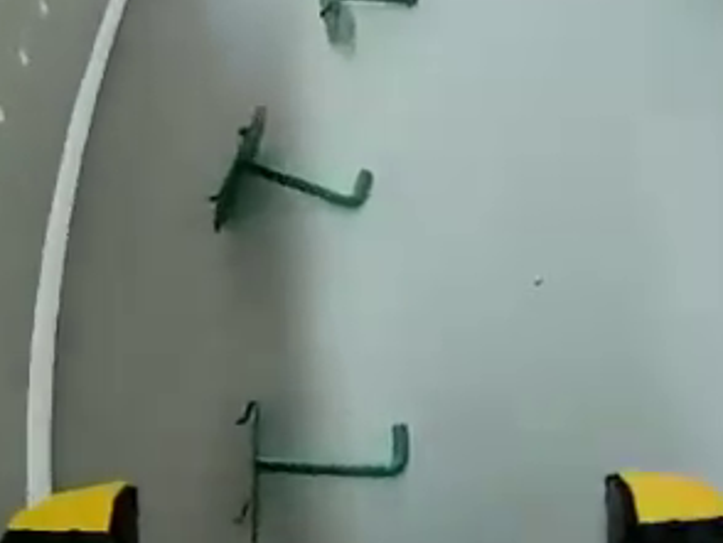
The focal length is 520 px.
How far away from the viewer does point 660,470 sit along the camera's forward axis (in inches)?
5.13

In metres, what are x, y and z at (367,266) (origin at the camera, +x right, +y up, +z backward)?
(0.002, 0.001, -0.158)

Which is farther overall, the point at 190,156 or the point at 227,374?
the point at 190,156

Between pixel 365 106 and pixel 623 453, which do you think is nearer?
pixel 623 453

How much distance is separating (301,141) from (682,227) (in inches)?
5.48

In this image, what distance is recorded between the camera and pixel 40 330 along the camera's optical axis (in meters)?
0.147

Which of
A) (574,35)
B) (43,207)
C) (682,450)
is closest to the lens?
(682,450)

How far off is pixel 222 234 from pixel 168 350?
0.134ft

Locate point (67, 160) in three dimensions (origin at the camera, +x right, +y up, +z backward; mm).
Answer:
(-111, 40, -171)

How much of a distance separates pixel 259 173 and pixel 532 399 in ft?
0.365

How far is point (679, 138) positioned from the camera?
173 mm

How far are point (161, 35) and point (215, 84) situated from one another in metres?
0.047

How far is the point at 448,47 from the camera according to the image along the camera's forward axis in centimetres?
19.1

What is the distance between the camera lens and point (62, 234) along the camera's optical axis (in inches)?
6.44

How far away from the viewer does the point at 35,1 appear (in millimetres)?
140

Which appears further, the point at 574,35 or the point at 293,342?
the point at 574,35

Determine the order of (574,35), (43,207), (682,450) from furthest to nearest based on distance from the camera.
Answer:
(574,35) → (43,207) → (682,450)

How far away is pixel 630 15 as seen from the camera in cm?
19.9

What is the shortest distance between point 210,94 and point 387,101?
68 millimetres

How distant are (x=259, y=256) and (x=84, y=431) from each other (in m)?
0.080

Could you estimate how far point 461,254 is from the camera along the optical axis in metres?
0.159

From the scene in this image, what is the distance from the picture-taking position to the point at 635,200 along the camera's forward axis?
163mm

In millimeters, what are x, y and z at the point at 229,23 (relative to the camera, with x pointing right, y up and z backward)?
(-57, 106, -201)
